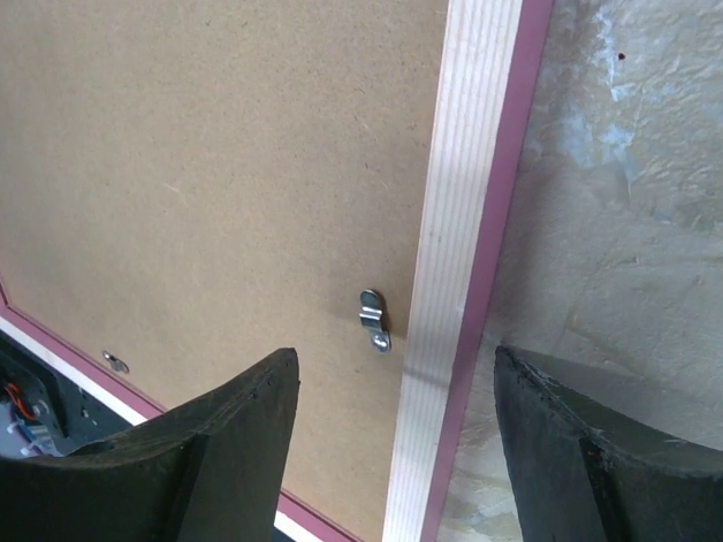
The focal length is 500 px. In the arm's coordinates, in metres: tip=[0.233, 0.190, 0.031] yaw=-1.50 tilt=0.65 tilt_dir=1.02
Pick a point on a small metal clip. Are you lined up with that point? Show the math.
Small metal clip: at (372, 303)
Spot straight below the gripper: (403, 352)
Gap right in the picture ≈ -0.016 m
Gap up in the picture ≈ 0.008 m
Picture right, in the arm's axes = (cos(yaw), sin(yaw)) = (cos(-1.50), sin(-1.50)) = (0.071, -0.997)
Picture up, in the arm's axes = (-sin(yaw), cos(yaw)) = (0.997, 0.071)
Move = gap right × picture right + gap up × picture up = -0.016 × (0.071, -0.997) + 0.008 × (0.997, 0.071) = (0.007, 0.017) m
Target = tip + move = (0.233, 0.190) + (0.007, 0.017) = (0.240, 0.207) m
Length of the move = √(0.007² + 0.017²) = 0.018 m
Lined up (within 0.02 m)? 0.018 < 0.02, so yes
